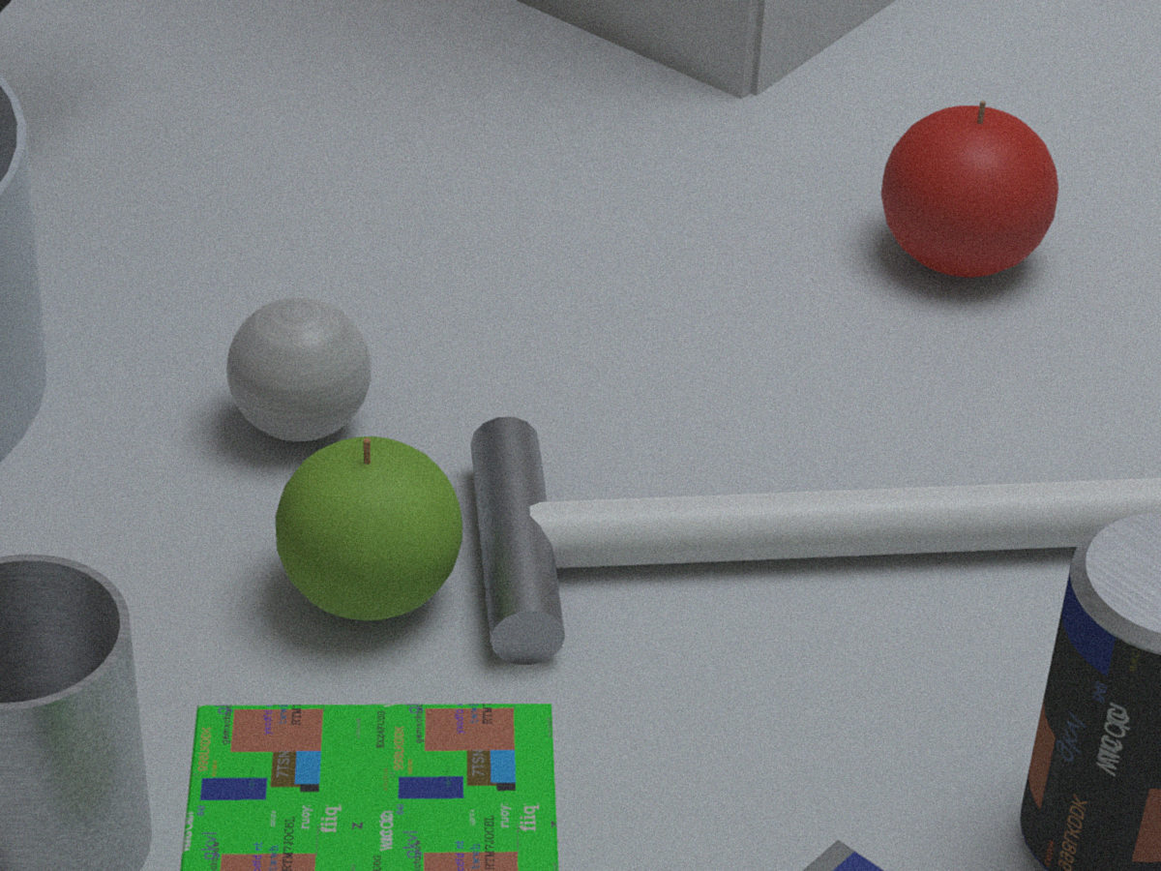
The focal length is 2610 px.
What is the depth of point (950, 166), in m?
1.093
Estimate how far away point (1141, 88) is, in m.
1.264
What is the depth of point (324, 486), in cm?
92.5
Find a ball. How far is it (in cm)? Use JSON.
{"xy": [299, 369], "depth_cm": 99.8}
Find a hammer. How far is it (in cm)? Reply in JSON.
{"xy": [741, 528], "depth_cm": 97.3}
